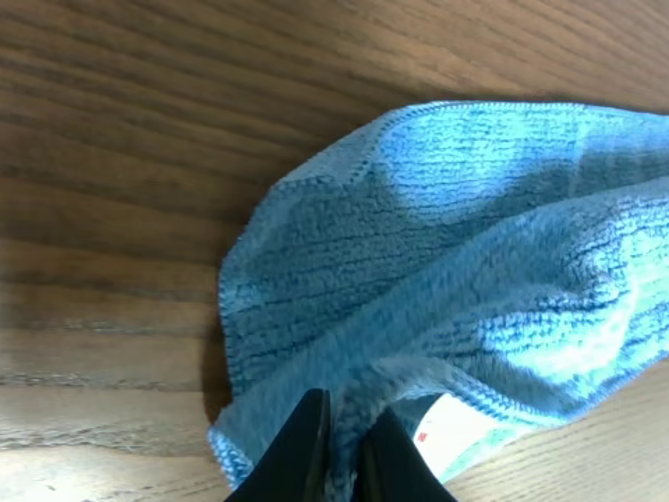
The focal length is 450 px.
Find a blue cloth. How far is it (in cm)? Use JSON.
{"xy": [509, 244], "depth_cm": 15.3}
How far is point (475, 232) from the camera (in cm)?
16.5
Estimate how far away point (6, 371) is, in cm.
10.1
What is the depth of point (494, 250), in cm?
15.3
